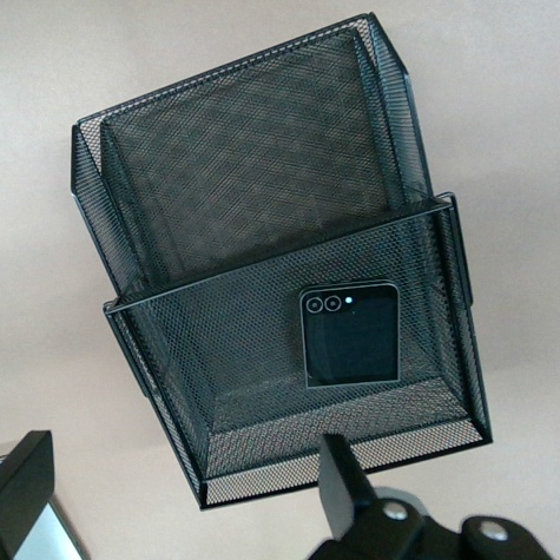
> How wide is the square black phone, so I know how far to open the claw? Answer in mm. Leave out the unit.
70
> Find the distance between the square black phone and the camera. Answer in mm. Leave out the unit.
335
